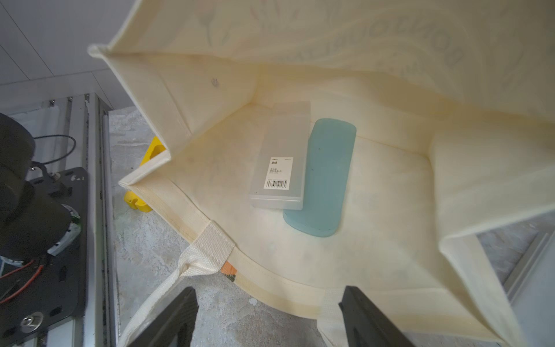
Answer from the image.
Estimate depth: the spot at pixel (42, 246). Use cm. approximately 20.8 centimetres
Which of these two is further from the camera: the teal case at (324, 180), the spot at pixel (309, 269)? the teal case at (324, 180)
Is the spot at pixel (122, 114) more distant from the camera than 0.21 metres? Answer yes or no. yes
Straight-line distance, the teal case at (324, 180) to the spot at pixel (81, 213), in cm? approximately 32.9 centimetres
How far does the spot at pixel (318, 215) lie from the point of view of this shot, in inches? approximately 9.9 inches
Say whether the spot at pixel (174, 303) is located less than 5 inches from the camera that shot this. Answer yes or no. yes
